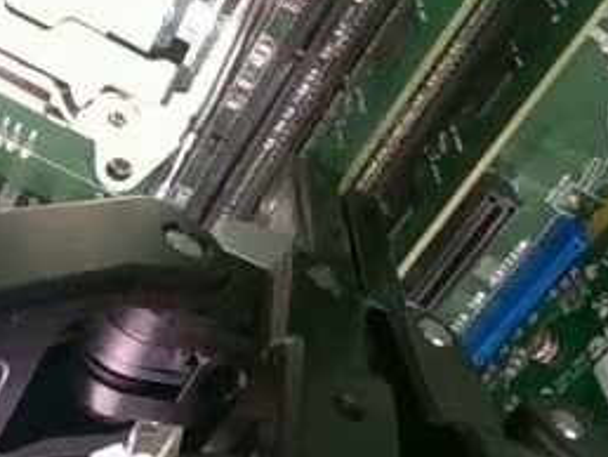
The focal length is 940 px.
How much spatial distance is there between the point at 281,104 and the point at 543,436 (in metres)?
0.088

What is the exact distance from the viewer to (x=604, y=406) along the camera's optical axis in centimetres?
16.0

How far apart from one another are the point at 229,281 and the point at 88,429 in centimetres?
2.6

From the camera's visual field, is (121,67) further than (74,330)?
Yes

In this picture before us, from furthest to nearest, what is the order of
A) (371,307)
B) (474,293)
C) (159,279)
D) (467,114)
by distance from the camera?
(474,293), (467,114), (371,307), (159,279)

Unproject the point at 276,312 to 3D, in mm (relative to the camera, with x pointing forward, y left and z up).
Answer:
(117, 4, -10)

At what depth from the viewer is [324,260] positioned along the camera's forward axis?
13.5 centimetres

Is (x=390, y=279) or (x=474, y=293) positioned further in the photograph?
(x=474, y=293)

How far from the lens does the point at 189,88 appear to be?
0.179 metres

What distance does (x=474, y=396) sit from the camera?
120 millimetres

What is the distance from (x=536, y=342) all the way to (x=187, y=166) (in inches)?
3.06

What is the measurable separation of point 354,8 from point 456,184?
0.038 meters

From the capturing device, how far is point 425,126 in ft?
0.594

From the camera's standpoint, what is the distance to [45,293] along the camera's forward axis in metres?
0.094

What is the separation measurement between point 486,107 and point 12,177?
96 millimetres

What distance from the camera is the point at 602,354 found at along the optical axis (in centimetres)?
16.7

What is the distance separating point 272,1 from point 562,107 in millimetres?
60

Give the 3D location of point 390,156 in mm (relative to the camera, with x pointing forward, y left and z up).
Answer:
(186, -17, 14)

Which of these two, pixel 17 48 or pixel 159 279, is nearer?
pixel 159 279

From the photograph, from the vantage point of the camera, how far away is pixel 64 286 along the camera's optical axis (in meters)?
0.096

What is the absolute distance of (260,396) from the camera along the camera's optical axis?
10.3 centimetres

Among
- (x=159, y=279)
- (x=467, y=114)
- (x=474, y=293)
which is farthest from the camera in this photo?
(x=474, y=293)

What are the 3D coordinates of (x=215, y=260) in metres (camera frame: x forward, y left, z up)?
(0.121, 0.012, -0.004)
